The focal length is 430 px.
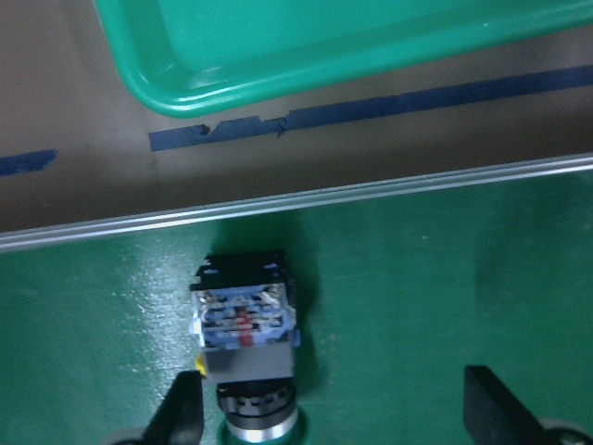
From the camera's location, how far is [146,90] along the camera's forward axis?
7.59 inches

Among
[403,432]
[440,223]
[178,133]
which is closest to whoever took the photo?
[440,223]

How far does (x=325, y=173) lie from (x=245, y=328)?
10.1 centimetres

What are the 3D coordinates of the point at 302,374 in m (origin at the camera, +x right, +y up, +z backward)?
(0.002, -0.065, -0.185)

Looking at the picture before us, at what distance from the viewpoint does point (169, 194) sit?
234 millimetres

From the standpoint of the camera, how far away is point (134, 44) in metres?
0.190

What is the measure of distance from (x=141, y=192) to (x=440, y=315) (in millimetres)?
164

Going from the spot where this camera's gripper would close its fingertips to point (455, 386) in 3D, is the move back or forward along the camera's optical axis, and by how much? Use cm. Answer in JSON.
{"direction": "forward", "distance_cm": 2.5}

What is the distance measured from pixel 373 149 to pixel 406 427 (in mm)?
135

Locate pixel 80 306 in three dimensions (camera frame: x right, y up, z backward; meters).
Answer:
(-0.090, -0.034, -0.177)

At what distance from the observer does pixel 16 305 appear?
0.178 metres

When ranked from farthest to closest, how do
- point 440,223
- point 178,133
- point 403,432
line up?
point 178,133 > point 403,432 > point 440,223

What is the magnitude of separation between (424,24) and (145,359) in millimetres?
191

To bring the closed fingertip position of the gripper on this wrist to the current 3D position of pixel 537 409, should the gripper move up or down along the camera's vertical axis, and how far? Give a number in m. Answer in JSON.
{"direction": "down", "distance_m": 0.024}

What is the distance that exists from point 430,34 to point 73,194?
197mm

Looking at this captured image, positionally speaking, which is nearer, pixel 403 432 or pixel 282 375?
pixel 282 375

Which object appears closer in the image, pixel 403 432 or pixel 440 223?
pixel 440 223

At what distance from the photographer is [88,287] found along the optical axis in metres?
0.175

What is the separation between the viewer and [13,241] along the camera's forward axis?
17.4cm

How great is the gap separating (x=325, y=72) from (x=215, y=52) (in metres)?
0.059

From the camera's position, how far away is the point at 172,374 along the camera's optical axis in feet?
0.608

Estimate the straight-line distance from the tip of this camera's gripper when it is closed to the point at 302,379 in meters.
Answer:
0.030

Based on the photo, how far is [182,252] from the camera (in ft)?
0.559

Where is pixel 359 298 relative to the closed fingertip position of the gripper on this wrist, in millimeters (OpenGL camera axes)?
(13, 27, -15)

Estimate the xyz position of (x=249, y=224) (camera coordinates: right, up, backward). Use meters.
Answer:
(-0.019, -0.001, -0.167)

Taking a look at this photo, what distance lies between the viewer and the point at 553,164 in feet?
0.556

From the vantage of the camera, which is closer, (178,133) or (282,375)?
(282,375)
